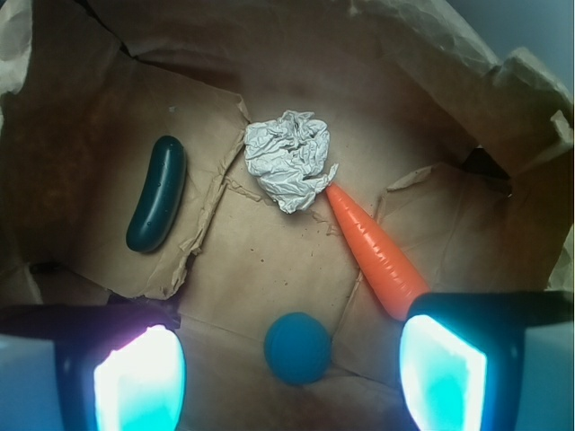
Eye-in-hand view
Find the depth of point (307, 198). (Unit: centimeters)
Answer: 16.0 cm
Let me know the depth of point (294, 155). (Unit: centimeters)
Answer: 15.8 cm
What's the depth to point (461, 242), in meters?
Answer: 0.174 m
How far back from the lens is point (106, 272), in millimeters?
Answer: 187 mm
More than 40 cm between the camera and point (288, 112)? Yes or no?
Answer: no
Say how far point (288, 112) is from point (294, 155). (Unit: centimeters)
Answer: 3.7 cm
